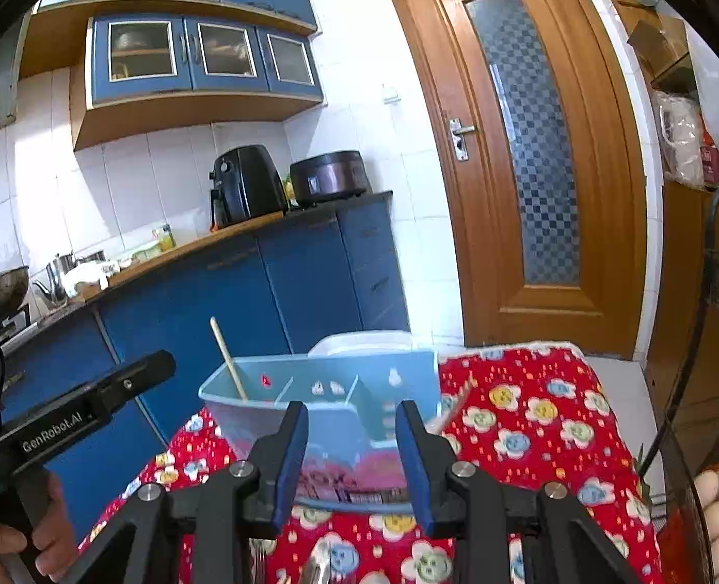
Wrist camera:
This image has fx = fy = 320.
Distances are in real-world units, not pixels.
Query: how far away is the spot at column 175, row 311 from the spot at column 118, row 460
A rough figure will do. Say it as you would aloud.
Result: Thirty-seven centimetres
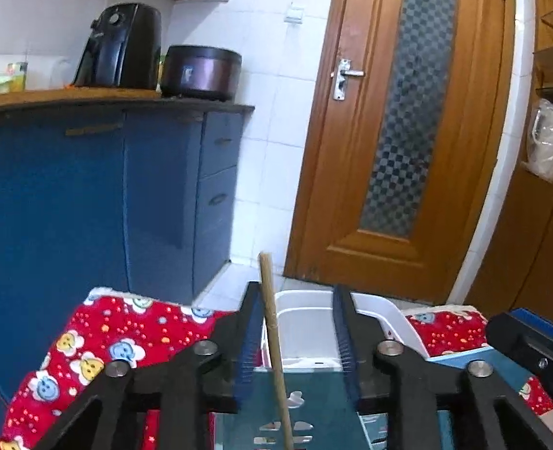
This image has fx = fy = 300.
Query: how far away is the spot at column 186, row 165 from the spot at column 445, row 87
A rough figure will do. Say it as you would aloud.
Result: One hundred eight centimetres
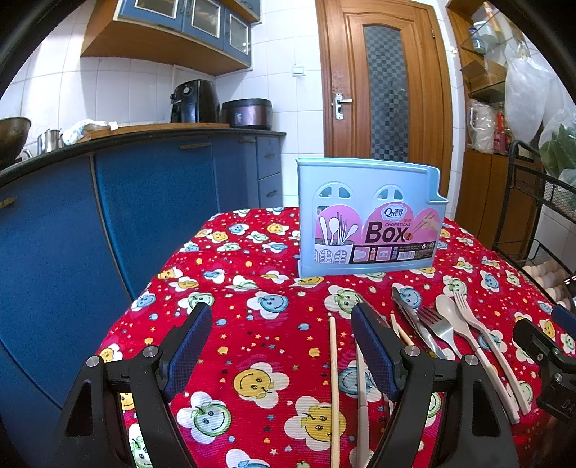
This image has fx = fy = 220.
Query: how far away is the spot at column 314, row 289 from the spot at column 396, row 340
A rough figure will do. Say it as you would aloud.
Result: Fifteen centimetres
